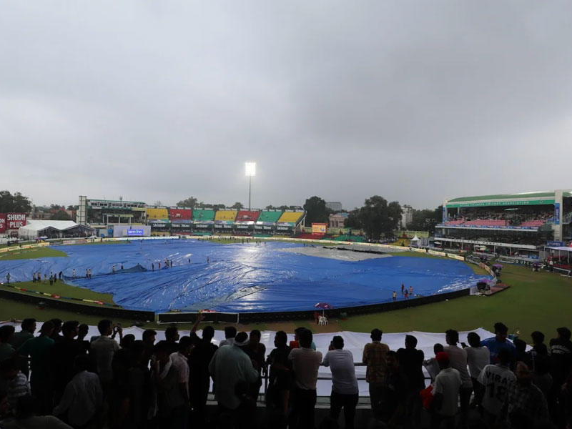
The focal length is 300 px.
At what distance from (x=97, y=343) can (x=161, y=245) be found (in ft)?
180

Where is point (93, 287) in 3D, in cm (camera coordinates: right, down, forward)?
(-1535, 580, 2354)

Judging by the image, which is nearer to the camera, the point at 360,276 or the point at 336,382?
the point at 336,382

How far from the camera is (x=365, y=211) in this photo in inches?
2845

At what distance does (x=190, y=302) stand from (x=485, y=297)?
22.1 m

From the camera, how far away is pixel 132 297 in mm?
20743

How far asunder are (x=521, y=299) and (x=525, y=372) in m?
23.9

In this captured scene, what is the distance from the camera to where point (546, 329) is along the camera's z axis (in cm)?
1537

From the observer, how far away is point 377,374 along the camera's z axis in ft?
14.6

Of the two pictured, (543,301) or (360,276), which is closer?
(543,301)

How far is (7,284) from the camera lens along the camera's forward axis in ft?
76.0

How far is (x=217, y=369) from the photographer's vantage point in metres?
3.87

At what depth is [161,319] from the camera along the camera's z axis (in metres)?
15.7

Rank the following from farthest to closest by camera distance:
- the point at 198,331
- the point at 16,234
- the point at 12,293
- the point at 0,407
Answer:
the point at 16,234, the point at 12,293, the point at 198,331, the point at 0,407

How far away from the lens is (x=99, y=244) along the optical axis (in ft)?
181

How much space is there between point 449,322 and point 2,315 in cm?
2477

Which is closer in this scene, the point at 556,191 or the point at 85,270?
the point at 85,270

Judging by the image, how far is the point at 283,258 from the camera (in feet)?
133

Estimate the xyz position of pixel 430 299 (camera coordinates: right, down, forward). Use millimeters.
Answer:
(10172, 6054, 20887)

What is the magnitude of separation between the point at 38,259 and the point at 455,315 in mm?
42647

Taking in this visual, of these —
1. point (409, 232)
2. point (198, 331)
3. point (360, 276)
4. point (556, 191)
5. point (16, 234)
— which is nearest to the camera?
point (198, 331)

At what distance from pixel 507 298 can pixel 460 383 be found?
77.4 feet

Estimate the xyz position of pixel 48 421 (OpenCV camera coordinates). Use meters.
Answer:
(-2.08, 1.82, 2.59)
